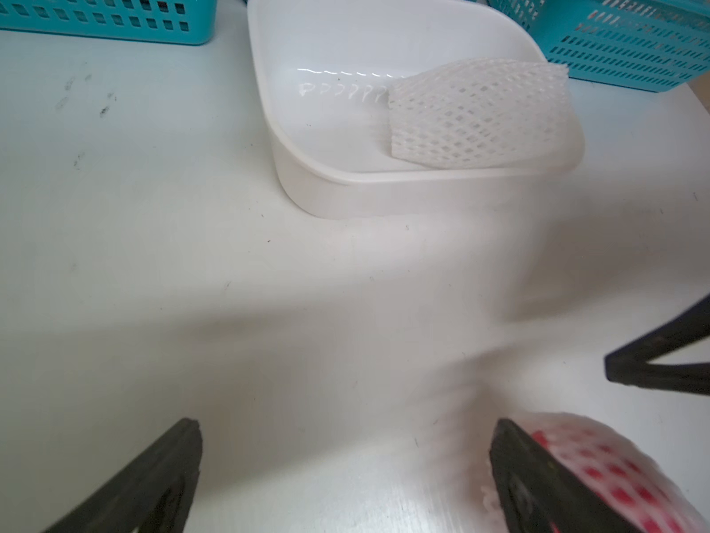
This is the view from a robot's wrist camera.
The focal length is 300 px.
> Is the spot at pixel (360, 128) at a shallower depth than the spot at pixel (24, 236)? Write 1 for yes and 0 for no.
0
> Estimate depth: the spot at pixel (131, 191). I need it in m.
0.185 metres
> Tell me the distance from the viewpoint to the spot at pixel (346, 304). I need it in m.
0.200 metres
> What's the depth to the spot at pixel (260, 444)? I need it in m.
0.162 metres
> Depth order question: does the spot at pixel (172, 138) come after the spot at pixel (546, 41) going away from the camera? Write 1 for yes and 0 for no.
0
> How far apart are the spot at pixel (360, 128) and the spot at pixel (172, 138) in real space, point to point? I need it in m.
0.144 metres
